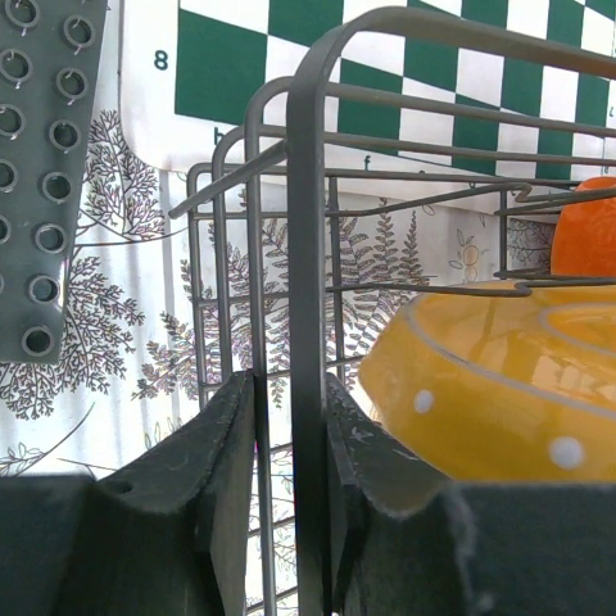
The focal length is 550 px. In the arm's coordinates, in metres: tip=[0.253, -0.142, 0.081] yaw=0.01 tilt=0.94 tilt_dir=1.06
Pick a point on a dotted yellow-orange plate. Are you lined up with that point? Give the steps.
Dotted yellow-orange plate: at (470, 388)
Going straight down, the gripper lands at: (178, 347)
Error right in the picture ≈ 0.024 m
Error up in the picture ≈ 0.003 m
Picture right, in the arm's axes = (cos(yaw), sin(yaw)) = (cos(0.01), sin(0.01)) = (1.000, 0.010)
Picture up, in the arm's axes = (-sin(yaw), cos(yaw)) = (-0.010, 1.000)
Move = error right * picture right + error up * picture up = 0.024 * (1.000, 0.010) + 0.003 * (-0.010, 1.000) = (0.024, 0.003) m
Target = tip + move = (0.253, -0.142) + (0.024, 0.003) = (0.277, -0.139) m
Length of the move = sqrt(0.024^2 + 0.003^2) = 0.024 m
Lined up (within 0.02 m)? 0.024 >= 0.02, so no
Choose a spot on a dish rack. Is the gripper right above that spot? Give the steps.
Dish rack: at (304, 99)
Going straight down, the gripper lands at: (178, 347)
Error right in the picture ≈ -0.023 m, ignoring height (the point only appears right of the landing spot because of the viewpoint)
Error up in the picture ≈ 0.061 m
Picture right, in the arm's axes = (cos(yaw), sin(yaw)) = (cos(0.01), sin(0.01)) = (1.000, 0.010)
Picture up, in the arm's axes = (-sin(yaw), cos(yaw)) = (-0.010, 1.000)
Move = error right * picture right + error up * picture up = -0.023 * (1.000, 0.010) + 0.061 * (-0.010, 1.000) = (-0.024, 0.061) m
Target = tip + move = (0.253, -0.142) + (-0.024, 0.061) = (0.229, -0.081) m
Length of the move = sqrt((-0.024)^2 + 0.061^2) = 0.066 m
Lined up (within 0.02 m)? 0.066 >= 0.02, so no
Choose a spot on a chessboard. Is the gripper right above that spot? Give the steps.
Chessboard: at (205, 48)
Going straight down, the gripper lands at: (178, 347)
Error right in the picture ≈ 0.010 m
Error up in the picture ≈ 0.111 m
Picture right, in the arm's axes = (cos(yaw), sin(yaw)) = (cos(0.01), sin(0.01)) = (1.000, 0.010)
Picture up, in the arm's axes = (-sin(yaw), cos(yaw)) = (-0.010, 1.000)
Move = error right * picture right + error up * picture up = 0.010 * (1.000, 0.010) + 0.111 * (-0.010, 1.000) = (0.009, 0.111) m
Target = tip + move = (0.253, -0.142) + (0.009, 0.111) = (0.262, -0.031) m
Length of the move = sqrt(0.009^2 + 0.111^2) = 0.111 m
Lined up (within 0.02 m)? 0.111 >= 0.02, so no
